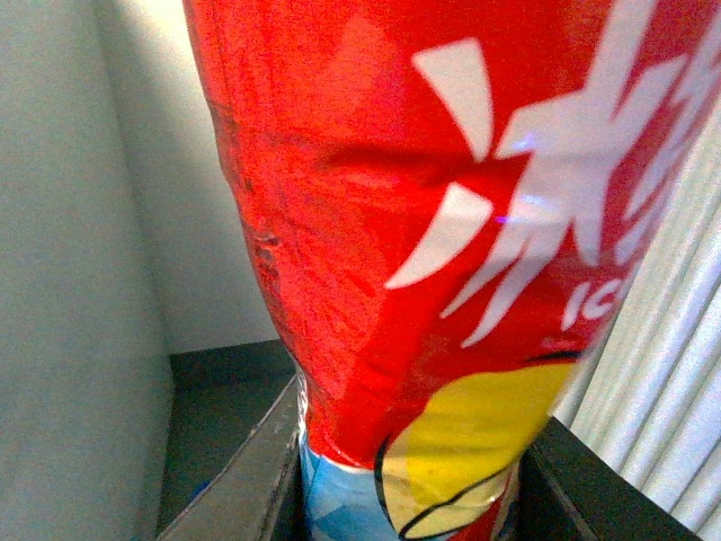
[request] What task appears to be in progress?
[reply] Holding or moving a packaged item.
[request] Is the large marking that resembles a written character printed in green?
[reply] No, the large marking that resembles a written character is white.
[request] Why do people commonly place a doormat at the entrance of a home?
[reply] A doormat allows people to wipe dirt and moisture from their shoes before entering.
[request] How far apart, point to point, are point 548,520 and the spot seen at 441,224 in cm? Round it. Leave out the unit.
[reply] 5
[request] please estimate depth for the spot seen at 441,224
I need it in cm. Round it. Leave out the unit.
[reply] 5
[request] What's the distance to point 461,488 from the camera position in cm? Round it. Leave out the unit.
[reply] 7
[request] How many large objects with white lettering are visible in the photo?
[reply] There is one large object with white lettering.
